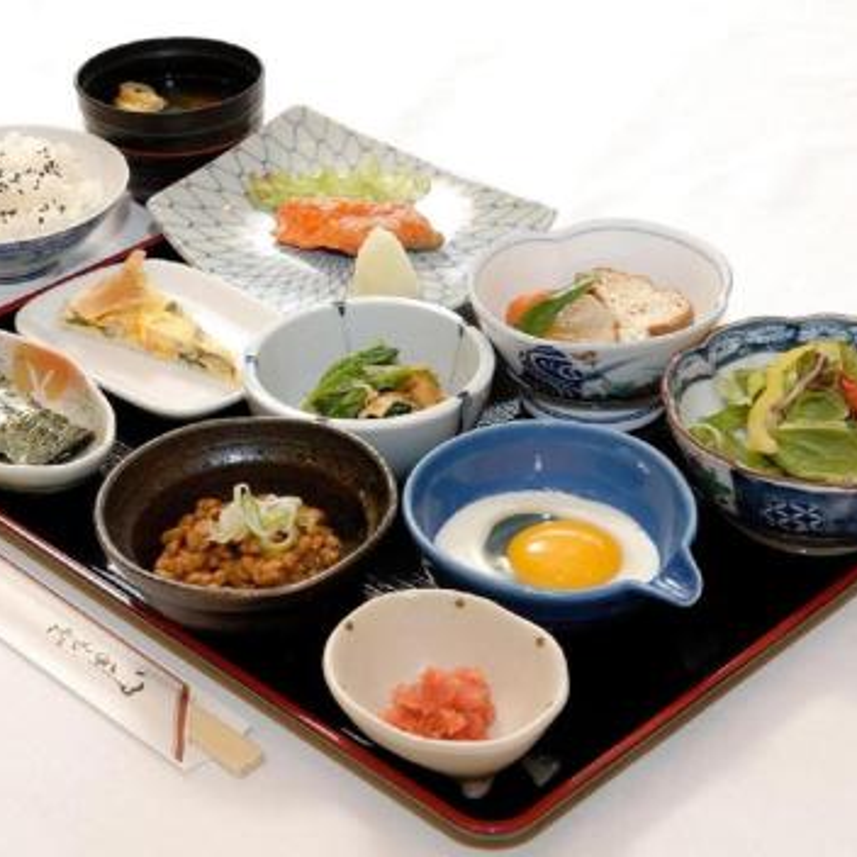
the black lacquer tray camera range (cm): 83.8
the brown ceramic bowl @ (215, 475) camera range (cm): 91.9
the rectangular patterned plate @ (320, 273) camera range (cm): 110.9
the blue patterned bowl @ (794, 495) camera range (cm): 86.4
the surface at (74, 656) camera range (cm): 86.3
